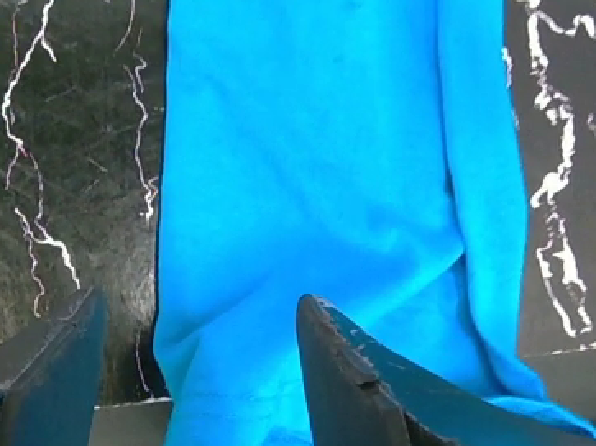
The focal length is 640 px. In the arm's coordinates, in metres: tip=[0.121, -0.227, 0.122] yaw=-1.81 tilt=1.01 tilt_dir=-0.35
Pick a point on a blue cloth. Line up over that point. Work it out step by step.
Blue cloth: at (342, 150)
Spot straight below the gripper: (152, 317)
Error right in the picture ≈ 0.079 m
Error up in the picture ≈ 0.072 m
Picture right, in the arm's axes = (cos(yaw), sin(yaw)) = (cos(-1.81), sin(-1.81)) = (-0.237, -0.972)
Picture up, in the arm's axes = (-sin(yaw), cos(yaw)) = (0.972, -0.237)
Move = error right × picture right + error up × picture up = 0.079 × (-0.237, -0.972) + 0.072 × (0.972, -0.237) = (0.051, -0.094) m
Goal = tip + move = (0.121, -0.227) + (0.051, -0.094) = (0.172, -0.321) m
Length of the move = √(0.051² + (-0.094)²) = 0.107 m
Lined up before the move (within 0.02 m)? 0.107 ≥ 0.02, so no
